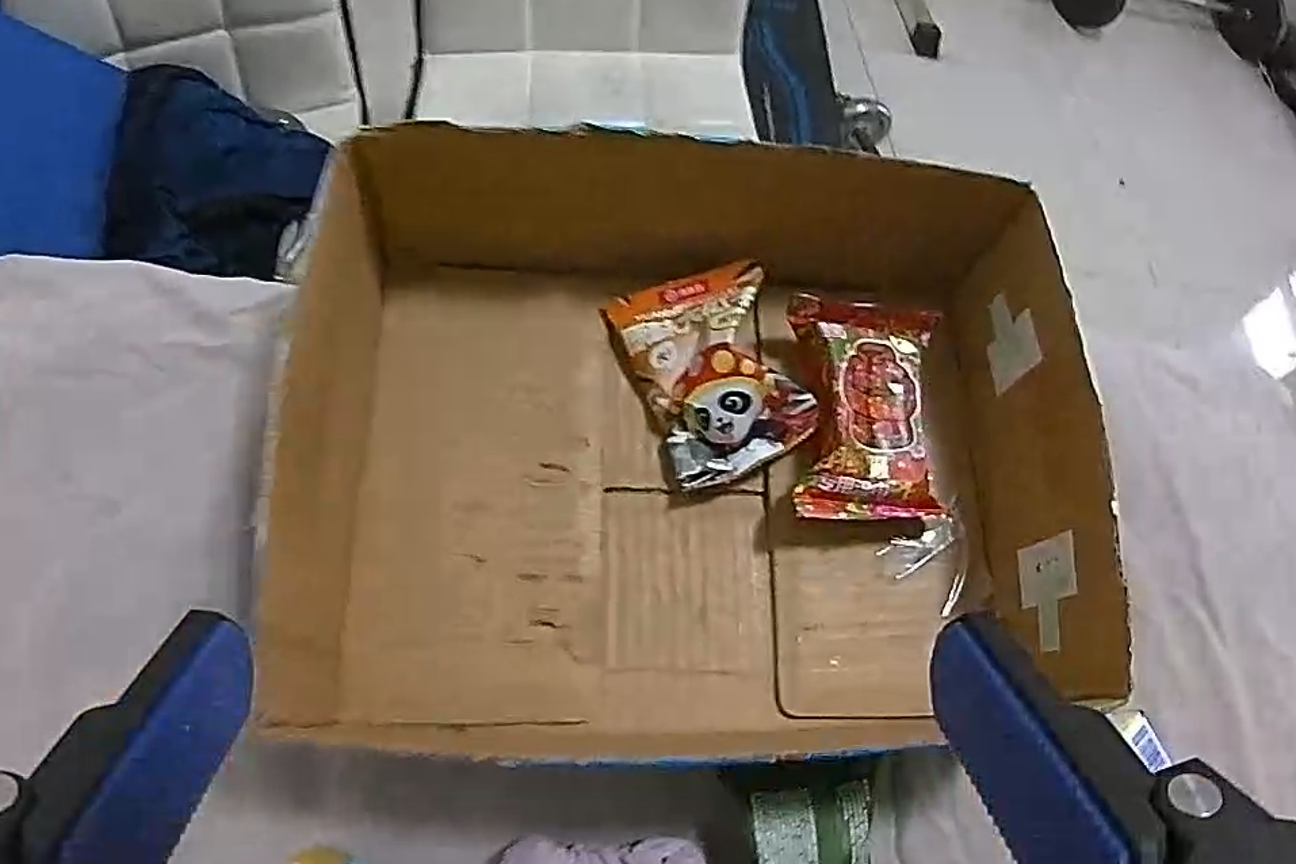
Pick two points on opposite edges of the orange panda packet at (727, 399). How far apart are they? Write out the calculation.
Real size ≈ 10.3 cm
Edges: (679, 278), (755, 470)
Size in pixels = √((755 - 679)² + (470 - 278)²) = 206 px
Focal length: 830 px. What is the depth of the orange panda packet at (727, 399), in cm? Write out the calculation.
Distance from the camera = focal length × real size / size in pixels = 830 × 10.3 / 206 = 41.5 cm
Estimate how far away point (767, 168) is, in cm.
36.4
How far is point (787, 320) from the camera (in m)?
0.416
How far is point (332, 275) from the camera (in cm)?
35.2
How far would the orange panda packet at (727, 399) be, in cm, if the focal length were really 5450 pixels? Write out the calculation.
Distance from the camera = focal length × real size / size in pixels = 5450 × 10.3 / 206 = 272.5 cm
